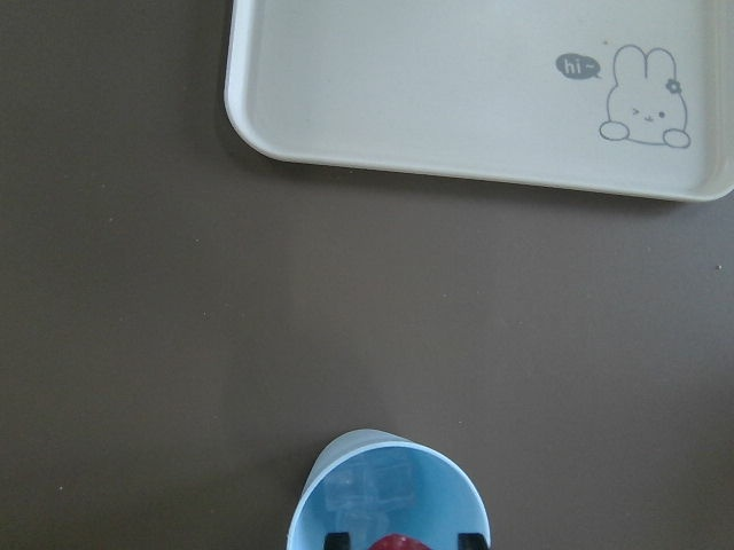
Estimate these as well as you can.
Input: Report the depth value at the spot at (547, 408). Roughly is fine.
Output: 298 mm
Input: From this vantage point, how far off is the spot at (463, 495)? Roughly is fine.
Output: 242 mm
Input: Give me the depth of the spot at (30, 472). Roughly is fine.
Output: 260 mm
